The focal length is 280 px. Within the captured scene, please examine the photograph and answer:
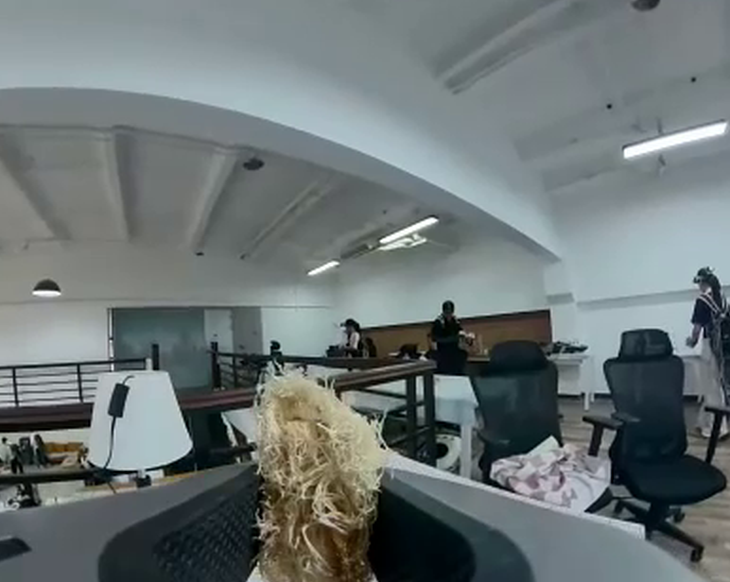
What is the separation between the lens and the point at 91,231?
4.108 meters

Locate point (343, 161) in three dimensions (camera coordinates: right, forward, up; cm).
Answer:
(-10.7, 155.3, 72.2)

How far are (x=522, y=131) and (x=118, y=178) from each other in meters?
5.172

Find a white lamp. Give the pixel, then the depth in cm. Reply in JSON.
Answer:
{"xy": [142, 420], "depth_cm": 38.9}

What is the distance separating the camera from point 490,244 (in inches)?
192.75

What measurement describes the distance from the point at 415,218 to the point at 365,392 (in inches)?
149.35

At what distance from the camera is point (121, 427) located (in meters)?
0.356

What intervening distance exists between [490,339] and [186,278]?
6209 mm

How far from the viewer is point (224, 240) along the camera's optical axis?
5.589 meters

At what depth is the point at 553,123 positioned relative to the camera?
2.941m

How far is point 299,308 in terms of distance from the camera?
6.506 meters

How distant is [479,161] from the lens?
2497 millimetres

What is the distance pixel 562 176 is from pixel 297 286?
5.732 metres

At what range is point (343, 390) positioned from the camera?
4.014ft

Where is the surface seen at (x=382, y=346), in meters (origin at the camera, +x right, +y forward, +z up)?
(0.413, 6.290, -1.226)

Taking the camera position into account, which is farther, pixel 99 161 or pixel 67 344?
pixel 67 344

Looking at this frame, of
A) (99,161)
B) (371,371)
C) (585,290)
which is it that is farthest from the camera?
(585,290)

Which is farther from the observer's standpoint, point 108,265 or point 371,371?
point 108,265
